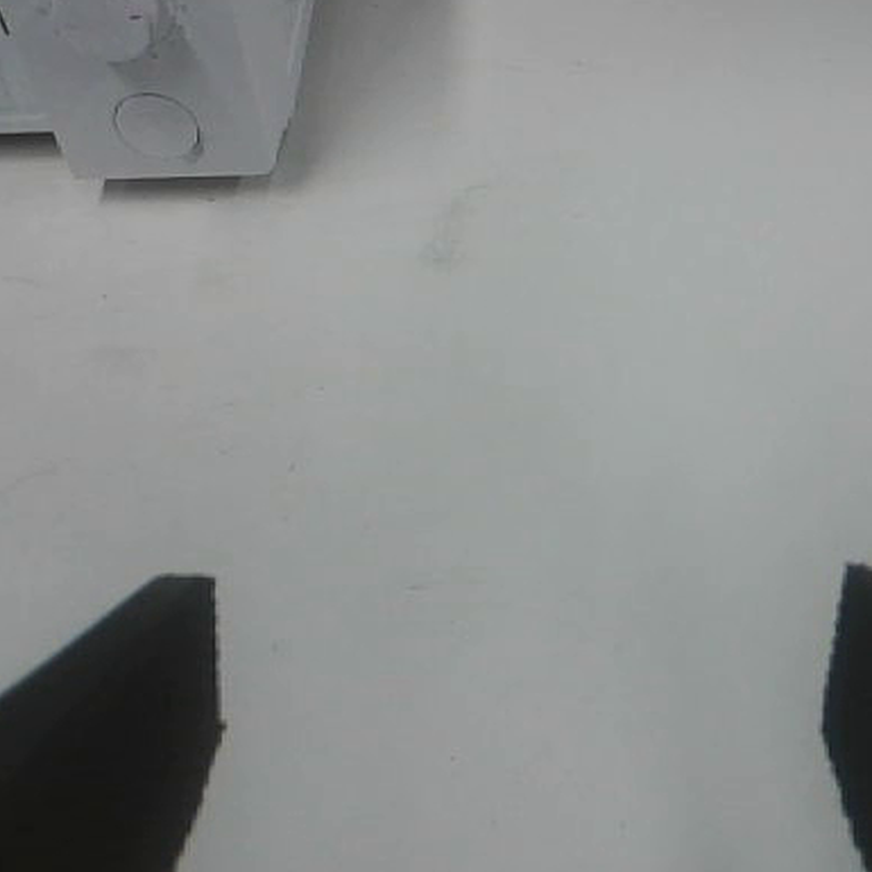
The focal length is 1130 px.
Distance of the small round button near (157, 125) from the lens?
=> Roughly 49.3 centimetres
Planning a pinch grasp on the small round button near (157, 125): how wide is it?
=> Roughly 3.5 centimetres
